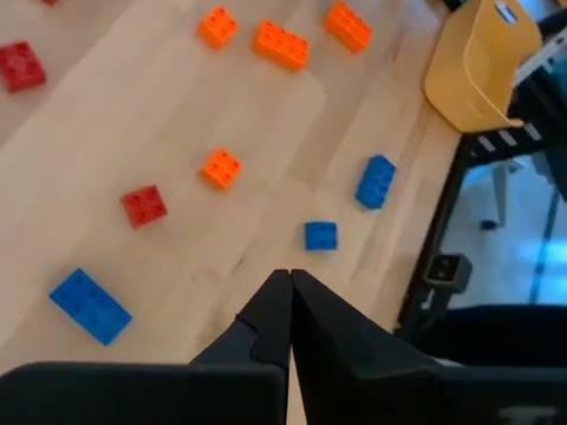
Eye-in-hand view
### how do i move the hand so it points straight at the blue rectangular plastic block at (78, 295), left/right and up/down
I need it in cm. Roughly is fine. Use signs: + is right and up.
[-15, -11]

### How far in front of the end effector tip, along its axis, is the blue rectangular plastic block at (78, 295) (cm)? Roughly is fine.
18

